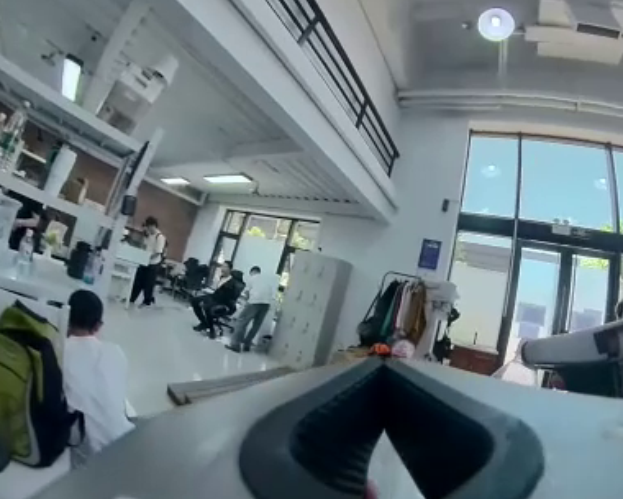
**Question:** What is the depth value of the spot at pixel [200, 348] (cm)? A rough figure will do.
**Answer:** 346 cm, roughly.

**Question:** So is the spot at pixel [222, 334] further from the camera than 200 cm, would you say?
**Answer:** yes

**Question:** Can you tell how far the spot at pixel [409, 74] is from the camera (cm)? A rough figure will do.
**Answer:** Somewhere near 361 cm.

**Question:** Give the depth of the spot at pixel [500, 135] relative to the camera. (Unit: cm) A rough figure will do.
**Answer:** About 326 cm from the camera.

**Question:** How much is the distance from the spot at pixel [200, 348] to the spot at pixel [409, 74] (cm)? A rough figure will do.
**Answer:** 558 cm

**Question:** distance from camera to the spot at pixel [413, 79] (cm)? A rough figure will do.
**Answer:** It's roughly 378 cm from the lens.

